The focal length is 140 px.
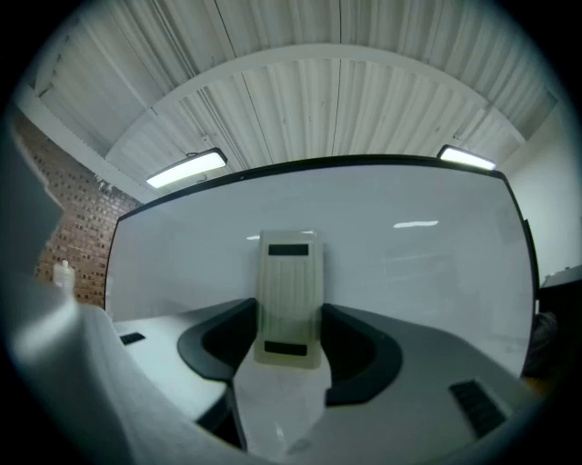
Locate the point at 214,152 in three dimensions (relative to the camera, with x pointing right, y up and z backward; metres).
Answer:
(-0.632, 0.655, -0.990)

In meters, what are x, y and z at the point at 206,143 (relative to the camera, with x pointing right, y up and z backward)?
(-0.960, 1.013, -1.312)

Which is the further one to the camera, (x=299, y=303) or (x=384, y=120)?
(x=384, y=120)

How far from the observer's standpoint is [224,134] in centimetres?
124.7

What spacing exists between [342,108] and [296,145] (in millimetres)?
634

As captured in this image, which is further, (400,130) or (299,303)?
(400,130)

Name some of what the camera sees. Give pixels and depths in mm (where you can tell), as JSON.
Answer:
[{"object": "eraser", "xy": [291, 295], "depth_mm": 94}, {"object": "whiteboard", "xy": [414, 263]}]

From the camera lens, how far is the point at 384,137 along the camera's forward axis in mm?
1211

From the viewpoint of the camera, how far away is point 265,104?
3.222ft

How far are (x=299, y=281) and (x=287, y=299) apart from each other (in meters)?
0.01

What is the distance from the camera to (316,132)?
1.27m

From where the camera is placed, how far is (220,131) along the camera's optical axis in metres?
1.20

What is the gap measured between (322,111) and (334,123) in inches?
7.60

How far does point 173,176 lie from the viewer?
1.20 meters

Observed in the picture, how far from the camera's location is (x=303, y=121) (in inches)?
45.23

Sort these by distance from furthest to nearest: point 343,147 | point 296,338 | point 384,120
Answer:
point 343,147 > point 384,120 > point 296,338

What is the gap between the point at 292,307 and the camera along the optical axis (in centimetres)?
9.0
